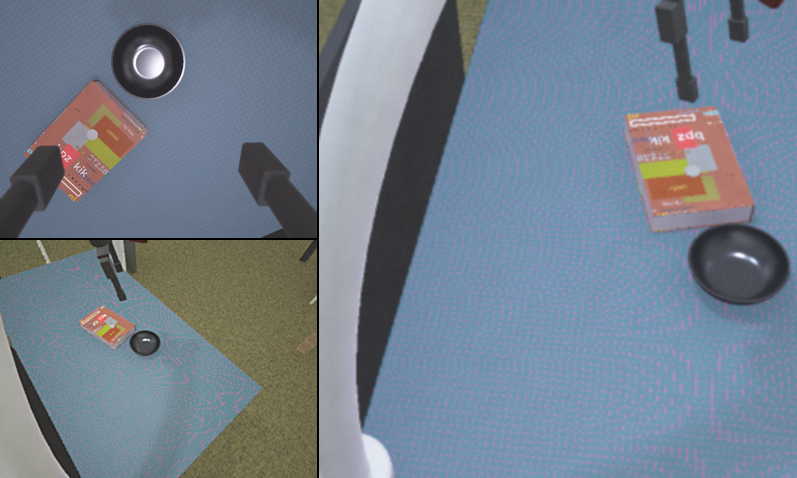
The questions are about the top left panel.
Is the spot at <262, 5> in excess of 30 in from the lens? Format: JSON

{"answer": false}

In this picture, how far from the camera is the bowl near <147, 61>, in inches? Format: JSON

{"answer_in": 15.9}

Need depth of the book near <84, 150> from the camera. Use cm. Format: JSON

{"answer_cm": 41.4}

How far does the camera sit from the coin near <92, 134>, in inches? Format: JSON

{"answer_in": 16.0}

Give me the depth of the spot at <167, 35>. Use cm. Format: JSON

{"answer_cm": 37.5}

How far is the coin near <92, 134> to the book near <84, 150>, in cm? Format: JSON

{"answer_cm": 3.5}

